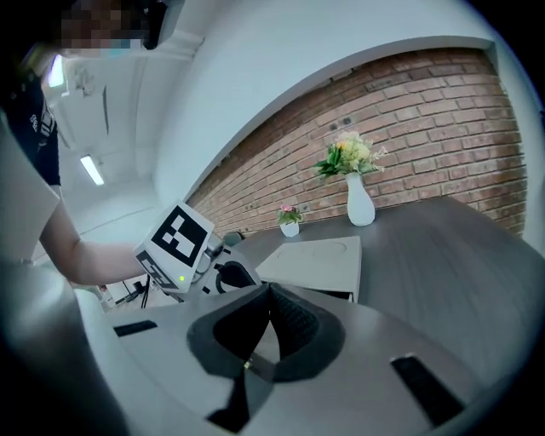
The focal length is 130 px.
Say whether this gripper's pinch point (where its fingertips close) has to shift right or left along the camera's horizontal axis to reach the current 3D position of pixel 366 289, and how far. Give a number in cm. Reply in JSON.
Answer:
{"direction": "right", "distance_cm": 17.8}

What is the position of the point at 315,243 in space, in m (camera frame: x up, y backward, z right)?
(-0.071, -0.342, 0.118)

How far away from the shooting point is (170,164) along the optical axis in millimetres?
1563

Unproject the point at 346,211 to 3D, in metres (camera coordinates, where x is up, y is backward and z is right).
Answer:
(0.035, -0.609, 0.377)

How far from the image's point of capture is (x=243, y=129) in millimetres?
681

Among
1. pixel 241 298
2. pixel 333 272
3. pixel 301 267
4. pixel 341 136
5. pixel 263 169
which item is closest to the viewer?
pixel 241 298

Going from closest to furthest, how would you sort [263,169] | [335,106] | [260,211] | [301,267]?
[301,267] < [335,106] < [263,169] < [260,211]

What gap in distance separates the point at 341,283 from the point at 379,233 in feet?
0.924

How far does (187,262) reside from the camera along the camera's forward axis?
0.386ft

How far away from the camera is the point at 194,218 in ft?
0.464

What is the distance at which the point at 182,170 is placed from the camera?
1348mm

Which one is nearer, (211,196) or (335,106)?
(335,106)

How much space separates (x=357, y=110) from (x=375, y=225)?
20.47 inches

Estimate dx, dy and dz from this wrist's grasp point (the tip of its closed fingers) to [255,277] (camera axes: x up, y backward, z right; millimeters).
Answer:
(-49, -103, -22)

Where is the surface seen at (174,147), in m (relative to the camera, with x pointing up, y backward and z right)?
(0.953, -1.351, -1.330)

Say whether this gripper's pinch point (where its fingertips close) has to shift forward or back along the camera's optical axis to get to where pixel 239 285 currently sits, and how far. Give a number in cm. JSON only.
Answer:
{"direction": "forward", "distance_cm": 10.6}

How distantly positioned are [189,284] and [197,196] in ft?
5.751

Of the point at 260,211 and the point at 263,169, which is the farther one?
the point at 260,211

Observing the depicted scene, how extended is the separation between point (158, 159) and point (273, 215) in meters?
2.771

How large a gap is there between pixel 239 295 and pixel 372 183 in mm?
674

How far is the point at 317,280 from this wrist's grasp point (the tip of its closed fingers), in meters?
0.144

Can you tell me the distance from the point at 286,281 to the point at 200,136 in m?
1.290

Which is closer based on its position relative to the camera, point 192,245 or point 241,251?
point 192,245

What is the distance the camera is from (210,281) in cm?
15.3

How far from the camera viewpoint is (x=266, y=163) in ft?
2.610

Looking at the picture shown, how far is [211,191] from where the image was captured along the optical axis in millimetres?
1287

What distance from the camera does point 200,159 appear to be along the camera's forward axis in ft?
3.404
